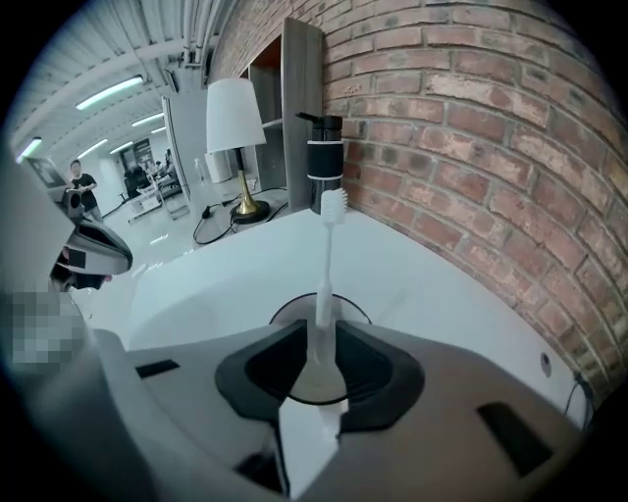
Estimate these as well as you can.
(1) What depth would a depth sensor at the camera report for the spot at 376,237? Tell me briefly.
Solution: The spot at 376,237 sits about 33.7 cm away.
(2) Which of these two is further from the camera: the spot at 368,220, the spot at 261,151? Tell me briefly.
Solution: Farther: the spot at 261,151
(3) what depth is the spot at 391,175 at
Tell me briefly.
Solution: 31.5 cm from the camera.
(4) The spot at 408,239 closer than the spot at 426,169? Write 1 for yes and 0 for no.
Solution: 0
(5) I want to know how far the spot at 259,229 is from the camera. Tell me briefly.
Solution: About 35.3 cm from the camera.
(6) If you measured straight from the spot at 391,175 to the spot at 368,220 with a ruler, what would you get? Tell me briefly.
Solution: My estimate is 13.1 cm.
